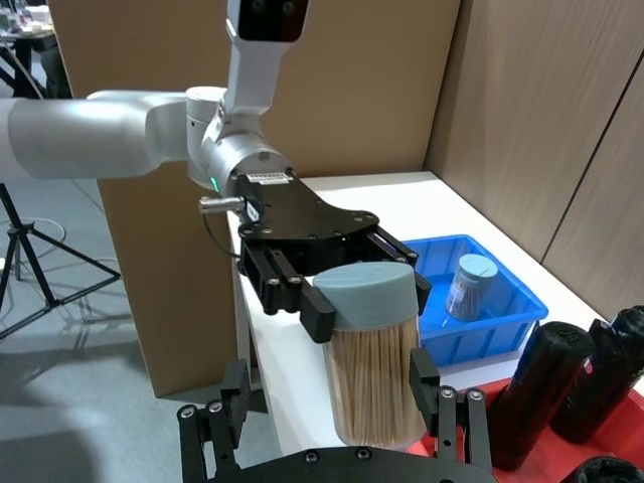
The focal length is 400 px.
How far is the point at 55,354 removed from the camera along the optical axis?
118.4 centimetres

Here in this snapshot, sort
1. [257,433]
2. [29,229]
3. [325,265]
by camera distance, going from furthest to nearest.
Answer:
[29,229], [257,433], [325,265]

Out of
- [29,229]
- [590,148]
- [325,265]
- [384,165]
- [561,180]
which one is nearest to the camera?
[325,265]

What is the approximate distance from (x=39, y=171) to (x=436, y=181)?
76.2cm

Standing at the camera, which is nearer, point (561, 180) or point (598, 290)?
point (598, 290)

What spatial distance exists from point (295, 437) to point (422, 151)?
726 mm

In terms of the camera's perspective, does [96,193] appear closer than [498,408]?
No

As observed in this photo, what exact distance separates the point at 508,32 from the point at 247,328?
2.785ft

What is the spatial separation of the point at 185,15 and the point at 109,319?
103.5 cm

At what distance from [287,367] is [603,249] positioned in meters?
0.48

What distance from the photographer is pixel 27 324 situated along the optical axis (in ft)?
4.11

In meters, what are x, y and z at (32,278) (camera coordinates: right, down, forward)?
(-1.068, 0.134, 1.458)

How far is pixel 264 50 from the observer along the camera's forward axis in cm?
24.6

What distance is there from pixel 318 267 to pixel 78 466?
1.05 metres

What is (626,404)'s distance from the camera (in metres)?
0.38

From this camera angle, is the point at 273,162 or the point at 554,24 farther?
the point at 554,24

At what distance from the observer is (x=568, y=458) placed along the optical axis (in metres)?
0.39

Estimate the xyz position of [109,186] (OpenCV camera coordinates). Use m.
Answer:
(-0.384, -0.101, 0.717)

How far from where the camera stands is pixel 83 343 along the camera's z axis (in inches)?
48.09

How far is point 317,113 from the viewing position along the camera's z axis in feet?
2.62

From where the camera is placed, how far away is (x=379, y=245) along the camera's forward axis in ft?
0.76

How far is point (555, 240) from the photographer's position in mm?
637

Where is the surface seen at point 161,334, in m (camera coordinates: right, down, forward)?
(-0.387, 0.225, 0.962)
